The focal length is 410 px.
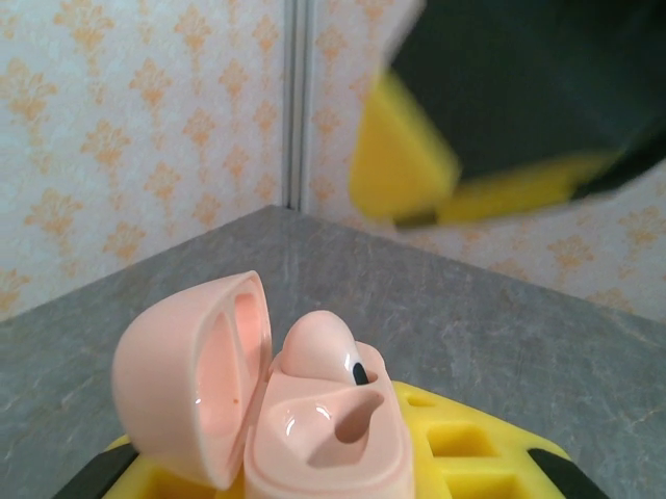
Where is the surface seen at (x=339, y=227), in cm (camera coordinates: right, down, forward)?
(2.0, -4.0, 69.8)

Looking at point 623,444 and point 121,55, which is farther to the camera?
point 121,55

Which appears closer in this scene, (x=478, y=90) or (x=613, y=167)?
(x=478, y=90)

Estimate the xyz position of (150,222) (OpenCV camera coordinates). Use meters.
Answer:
(-0.240, -0.037, 0.551)

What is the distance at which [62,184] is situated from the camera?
0.440 m

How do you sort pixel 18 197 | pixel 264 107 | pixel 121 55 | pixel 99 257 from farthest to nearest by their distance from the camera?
1. pixel 264 107
2. pixel 99 257
3. pixel 121 55
4. pixel 18 197

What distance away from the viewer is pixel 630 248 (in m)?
0.548

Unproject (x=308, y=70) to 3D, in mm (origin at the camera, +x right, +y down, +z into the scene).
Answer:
(-33, -304, 687)

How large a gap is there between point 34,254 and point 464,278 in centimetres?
52.4

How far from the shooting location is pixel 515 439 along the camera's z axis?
0.062m

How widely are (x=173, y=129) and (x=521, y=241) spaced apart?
52.6cm

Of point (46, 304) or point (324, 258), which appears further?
point (324, 258)

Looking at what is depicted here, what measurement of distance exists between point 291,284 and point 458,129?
44.9 centimetres

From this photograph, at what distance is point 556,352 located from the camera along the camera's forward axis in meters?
0.440

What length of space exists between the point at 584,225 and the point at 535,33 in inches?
22.76

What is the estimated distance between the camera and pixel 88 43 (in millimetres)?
421

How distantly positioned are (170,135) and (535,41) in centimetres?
53.3

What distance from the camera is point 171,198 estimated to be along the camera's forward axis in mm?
569

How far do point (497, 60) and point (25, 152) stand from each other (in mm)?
464

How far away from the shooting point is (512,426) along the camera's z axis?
0.066 metres

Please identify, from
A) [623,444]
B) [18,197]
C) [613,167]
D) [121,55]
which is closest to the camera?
[613,167]

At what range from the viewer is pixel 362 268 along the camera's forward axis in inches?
22.68

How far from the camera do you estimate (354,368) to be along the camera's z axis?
6.8 cm
